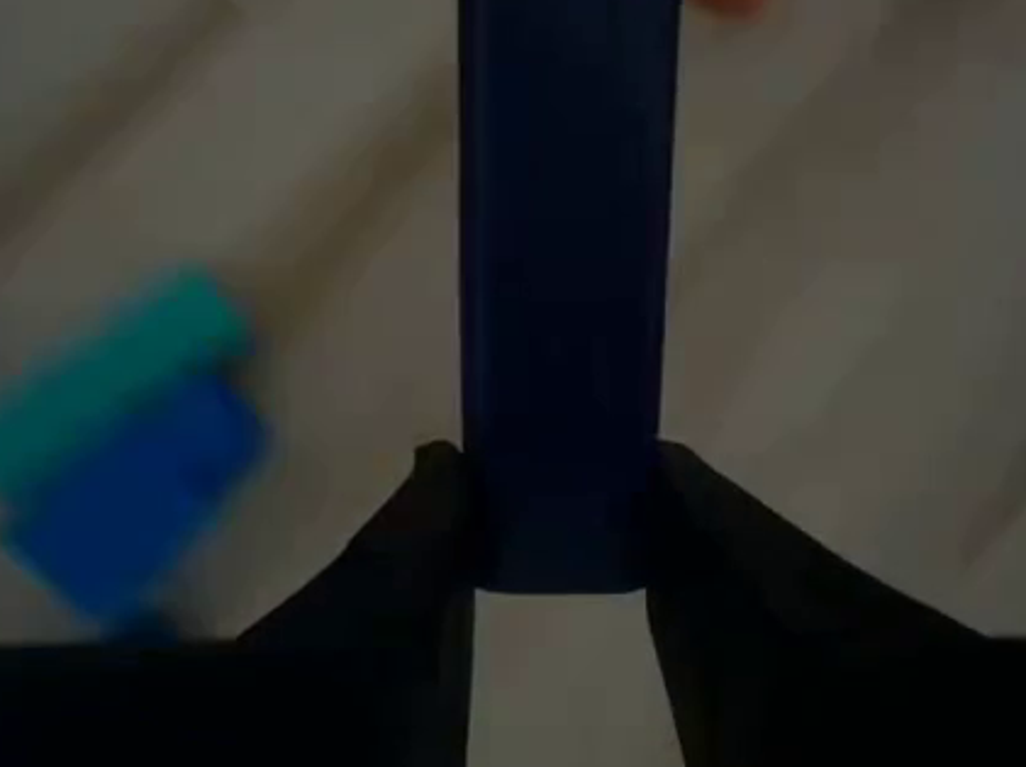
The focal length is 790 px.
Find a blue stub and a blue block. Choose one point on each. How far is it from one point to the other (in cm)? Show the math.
Blue stub: pixel (569, 20), depth ≈ 8.4 cm
Blue block: pixel (103, 536), depth ≈ 18.7 cm
Difference in the image plane ≈ 12.9 cm
Depth difference = 18.7 − 8.4 = 10.3 cm
Distance = √(difference in the image plane² + depth difference²) = √(12.9² + 10.3²) = 16.5 cm
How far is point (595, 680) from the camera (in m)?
0.23
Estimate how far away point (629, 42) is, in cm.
8.5
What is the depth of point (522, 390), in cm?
9.4
